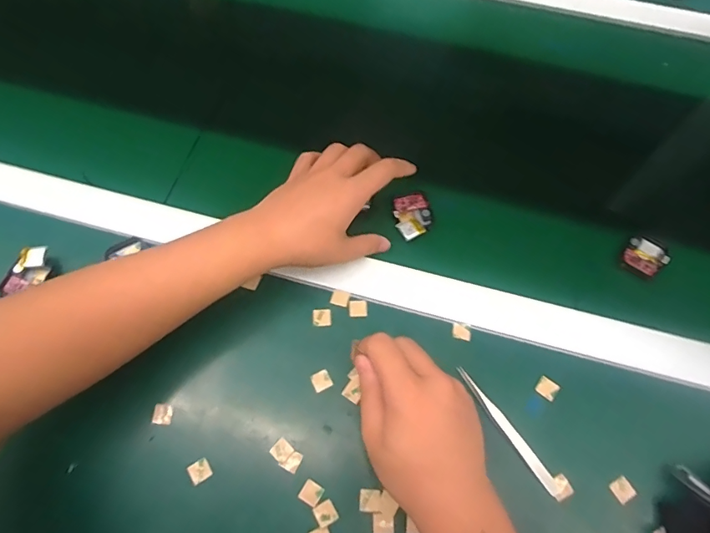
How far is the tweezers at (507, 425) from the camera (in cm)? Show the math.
Opposite edges: (459, 367), (557, 493)
Real span across the line of sight: about 13.1 cm
Apparent span = sqrt((557 - 459)^2 + (493 - 367)^2) = 160 px
Focal length: about 460 px
Depth = focal length * real span / apparent span = 460 * 13.1 / 160 = 37.7 cm
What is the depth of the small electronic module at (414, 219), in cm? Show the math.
Opposite edges: (412, 193), (411, 240)
Real span across the line of sight: about 4.6 cm
Apparent span = sqrt((412 - 411)^2 + (240 - 193)^2) = 47 px
Depth = focal length * real span / apparent span = 460 * 4.6 / 47 = 45.0 cm
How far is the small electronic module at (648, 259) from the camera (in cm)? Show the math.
Opposite edges: (628, 241), (668, 263)
Real span across the line of sight: about 4.4 cm
Apparent span = sqrt((668 - 628)^2 + (263 - 241)^2) = 46 px
Depth = focal length * real span / apparent span = 460 * 4.4 / 46 = 44.0 cm
